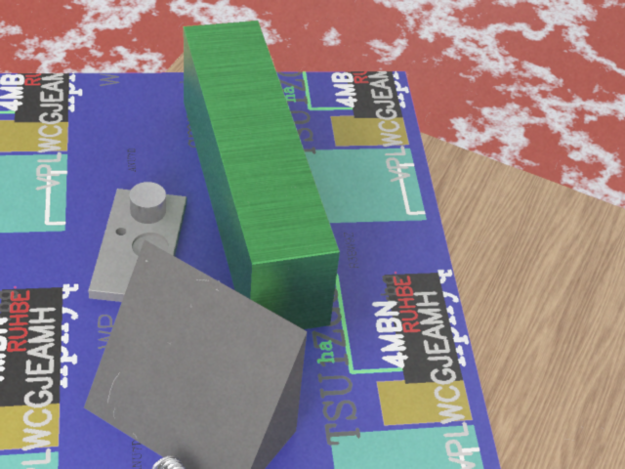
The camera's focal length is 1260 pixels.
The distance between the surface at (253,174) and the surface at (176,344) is 5.9in.
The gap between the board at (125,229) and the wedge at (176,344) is 1.4in.
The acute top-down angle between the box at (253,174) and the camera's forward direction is 18 degrees.
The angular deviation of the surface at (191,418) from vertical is 32 degrees.
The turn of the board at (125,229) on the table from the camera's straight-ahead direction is 1 degree.
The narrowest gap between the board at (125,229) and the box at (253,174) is 0.7in.
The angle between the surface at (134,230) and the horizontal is 1 degree.
